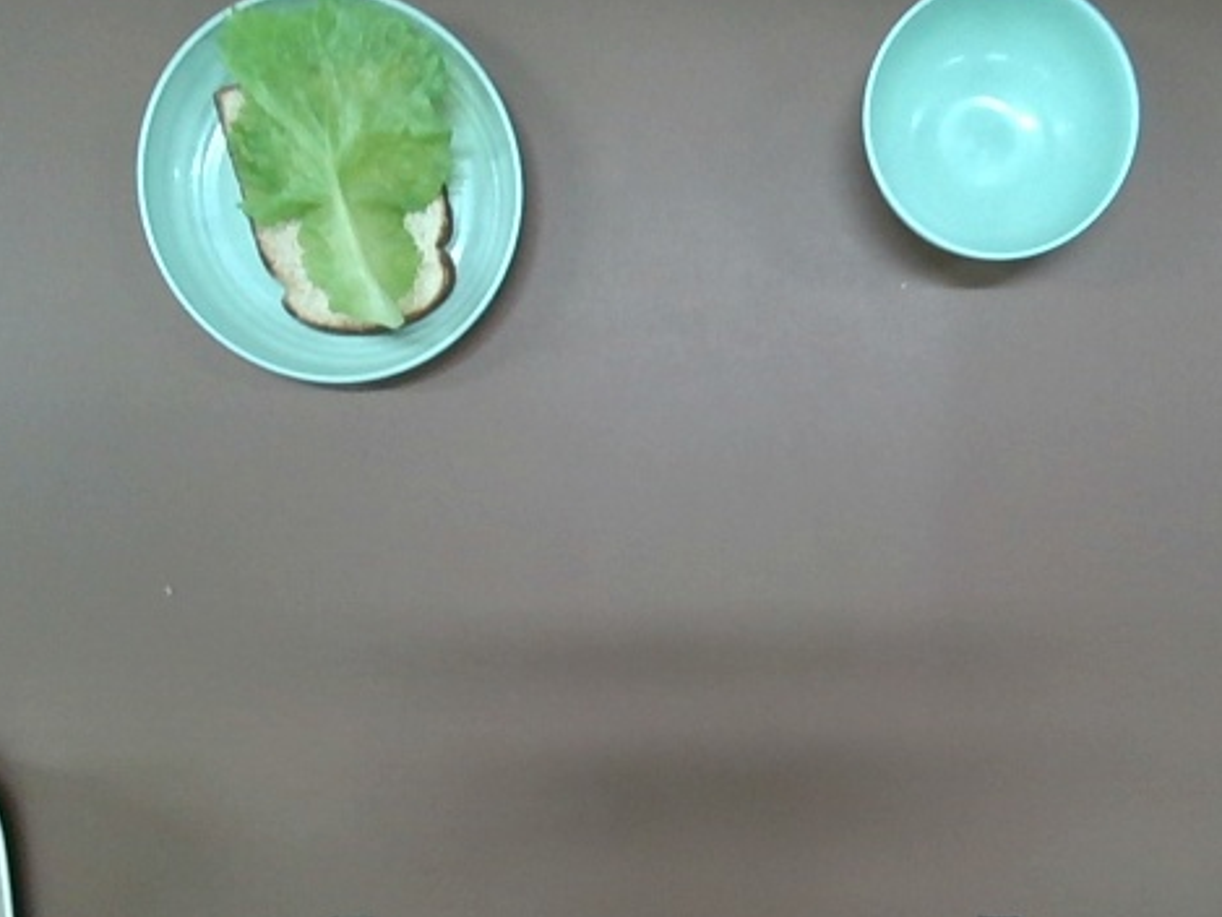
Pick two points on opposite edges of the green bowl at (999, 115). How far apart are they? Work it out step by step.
True size ≈ 13.7 cm
Opposite edges: (861, 117), (1139, 117)
Apparent size = 1139 − 861 = 278 px
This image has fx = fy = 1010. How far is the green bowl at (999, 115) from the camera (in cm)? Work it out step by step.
Distance = focal length × true size / apparent size = 1010 × 13.7 / 278 = 49.8 cm
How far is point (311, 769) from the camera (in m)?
0.581
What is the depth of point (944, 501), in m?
0.558
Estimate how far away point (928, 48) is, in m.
0.511
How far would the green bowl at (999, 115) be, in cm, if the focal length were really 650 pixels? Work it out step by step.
Distance = focal length × true size / apparent size = 650 × 13.7 / 278 = 32.0 cm
